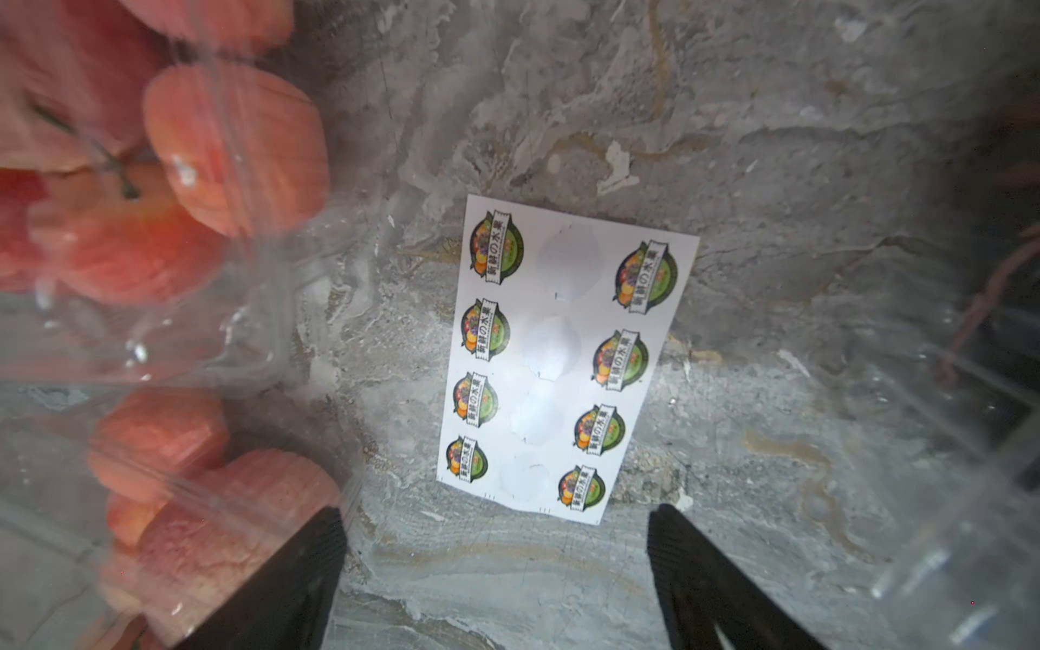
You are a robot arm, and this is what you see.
[INFO] width (the sticker sheet): 7.5 centimeters
[INFO] the sticker sheet long side: 12.0 centimeters
